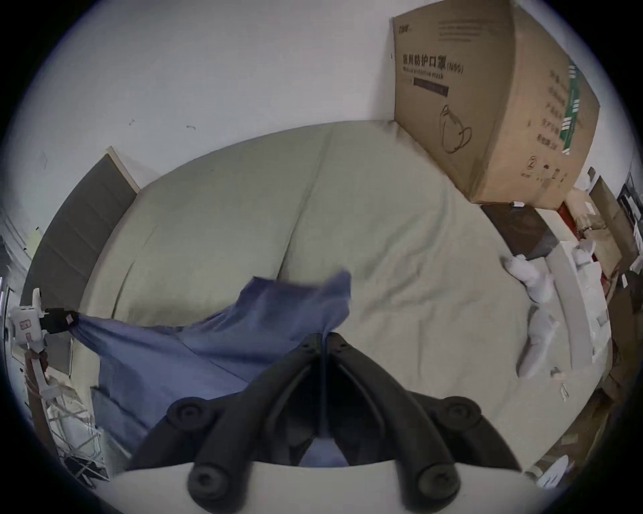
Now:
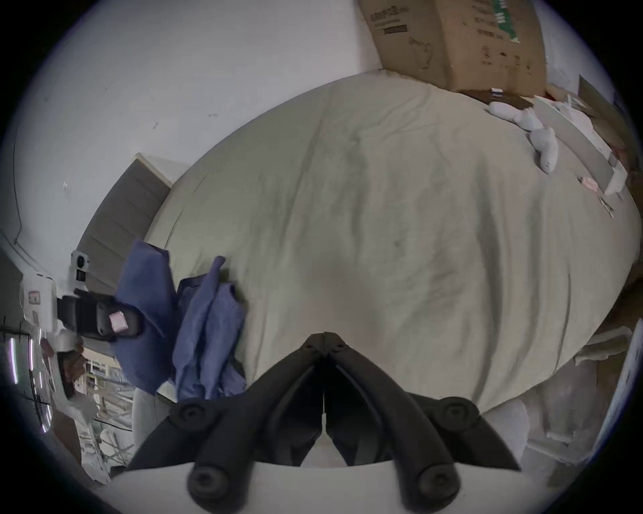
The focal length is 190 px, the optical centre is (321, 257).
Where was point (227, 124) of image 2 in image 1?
[206, 142]
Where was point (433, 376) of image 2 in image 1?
out of view
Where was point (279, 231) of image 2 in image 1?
hidden
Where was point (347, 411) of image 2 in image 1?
on the gripper
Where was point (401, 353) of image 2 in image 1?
out of view
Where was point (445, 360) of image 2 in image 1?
out of view
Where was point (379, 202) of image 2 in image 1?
hidden
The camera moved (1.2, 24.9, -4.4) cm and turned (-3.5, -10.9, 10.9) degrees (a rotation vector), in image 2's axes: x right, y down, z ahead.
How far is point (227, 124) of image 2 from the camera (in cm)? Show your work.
In image 1: (206, 142)
Lens distortion: too large to triangulate
Depth by eye ≈ 81.4 cm
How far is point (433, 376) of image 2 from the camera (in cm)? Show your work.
In image 1: out of view, so can't triangulate
Depth by eye ≈ 11.6 cm
